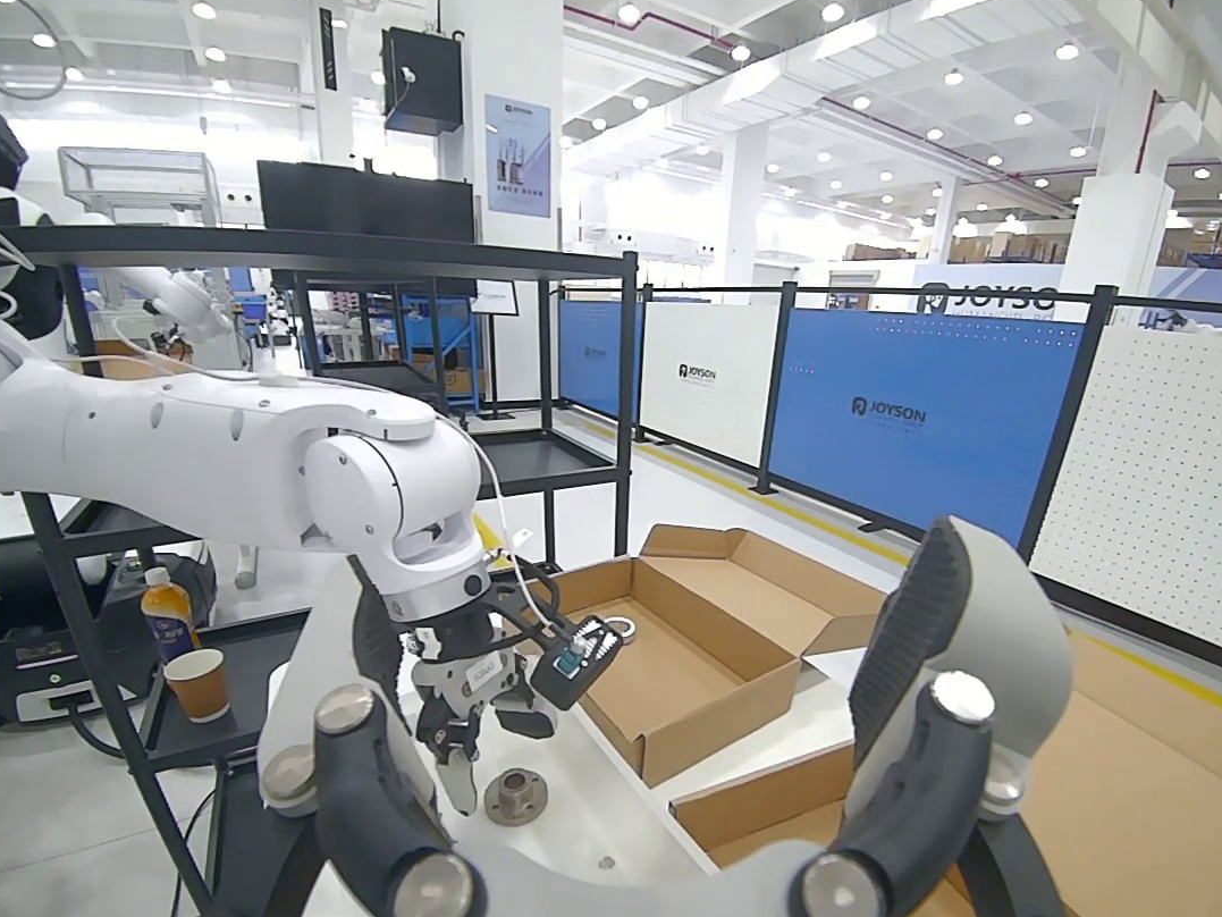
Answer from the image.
<question>How wide must the gripper open to fit around the flange seen at [519, 797]? Answer in a sentence.</question>
<answer>It's about 5.2 cm across.</answer>
<question>What is the distance between the camera and the flange seen at [519, 797]? Tell me briefly.</question>
<answer>43.7 cm from the camera.</answer>
